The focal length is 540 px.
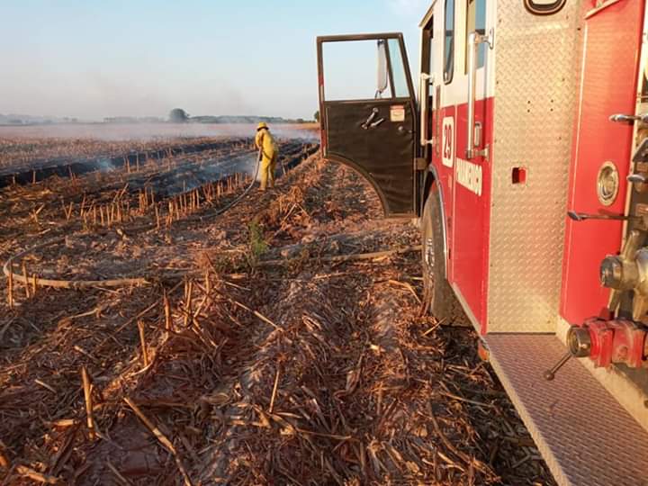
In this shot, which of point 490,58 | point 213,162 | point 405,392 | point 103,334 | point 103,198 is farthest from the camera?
point 213,162

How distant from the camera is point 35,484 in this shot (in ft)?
9.38

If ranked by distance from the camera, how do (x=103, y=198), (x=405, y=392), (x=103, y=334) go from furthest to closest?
(x=103, y=198) → (x=103, y=334) → (x=405, y=392)

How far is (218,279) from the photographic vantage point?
18.9 feet

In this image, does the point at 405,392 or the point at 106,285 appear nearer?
the point at 405,392

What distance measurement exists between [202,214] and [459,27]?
865cm

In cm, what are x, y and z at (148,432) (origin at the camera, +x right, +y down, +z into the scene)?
(-106, 114, 329)

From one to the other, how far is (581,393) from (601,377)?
0.13m

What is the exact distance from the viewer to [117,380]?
388cm

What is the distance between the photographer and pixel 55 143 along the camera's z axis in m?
47.1

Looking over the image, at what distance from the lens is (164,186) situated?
17.3 m

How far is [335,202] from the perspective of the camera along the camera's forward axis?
11695 millimetres

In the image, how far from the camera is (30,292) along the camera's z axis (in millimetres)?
6078

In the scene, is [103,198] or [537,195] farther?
[103,198]

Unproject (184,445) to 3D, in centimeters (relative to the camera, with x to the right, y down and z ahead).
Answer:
(-80, 117, 313)

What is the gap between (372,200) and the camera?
1256 cm

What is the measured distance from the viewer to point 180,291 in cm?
600

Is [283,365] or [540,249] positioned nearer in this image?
[540,249]

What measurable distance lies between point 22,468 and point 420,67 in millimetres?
4723

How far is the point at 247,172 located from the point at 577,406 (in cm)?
1974

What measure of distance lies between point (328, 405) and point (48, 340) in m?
2.88

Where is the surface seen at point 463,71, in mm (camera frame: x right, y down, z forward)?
(887, -1087, 3445)

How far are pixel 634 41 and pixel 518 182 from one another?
0.88 metres
